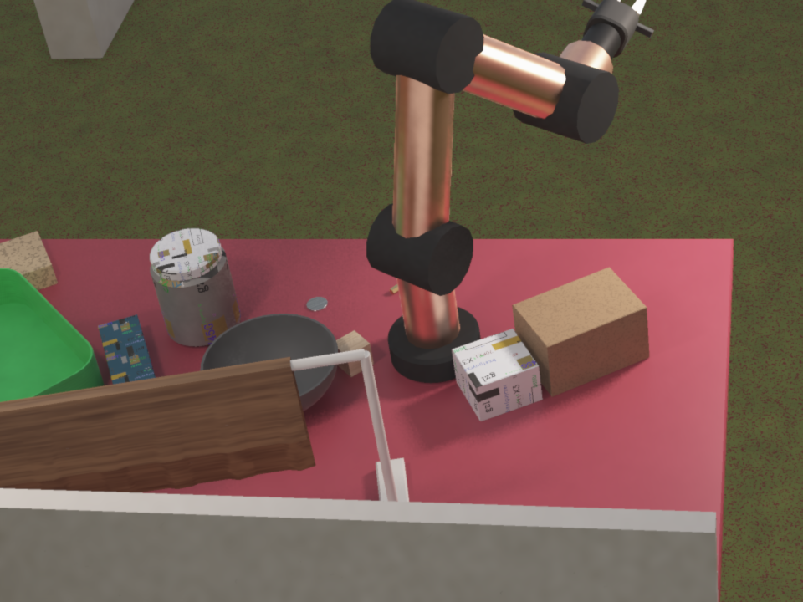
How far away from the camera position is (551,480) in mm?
1780

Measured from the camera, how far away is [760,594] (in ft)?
8.526

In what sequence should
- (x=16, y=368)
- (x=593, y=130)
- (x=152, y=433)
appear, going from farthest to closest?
(x=16, y=368), (x=593, y=130), (x=152, y=433)

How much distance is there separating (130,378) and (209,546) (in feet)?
2.109

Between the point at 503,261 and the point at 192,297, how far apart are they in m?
0.377

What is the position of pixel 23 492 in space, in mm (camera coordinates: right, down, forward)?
(-294, 149, 1345)

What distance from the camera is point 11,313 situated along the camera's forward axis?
2112 mm

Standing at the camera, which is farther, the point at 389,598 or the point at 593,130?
the point at 593,130

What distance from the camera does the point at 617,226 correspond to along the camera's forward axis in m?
3.336

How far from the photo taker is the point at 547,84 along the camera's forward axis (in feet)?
5.918

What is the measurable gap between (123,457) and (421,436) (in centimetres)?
34.7

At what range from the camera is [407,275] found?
1833mm

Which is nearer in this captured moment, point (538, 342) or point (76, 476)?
point (76, 476)

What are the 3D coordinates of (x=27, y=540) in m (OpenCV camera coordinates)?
(-0.294, 0.188, 1.356)

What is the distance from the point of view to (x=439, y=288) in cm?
183.6

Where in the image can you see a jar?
(194,287)

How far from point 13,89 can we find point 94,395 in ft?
8.418

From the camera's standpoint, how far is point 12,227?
360.4 cm
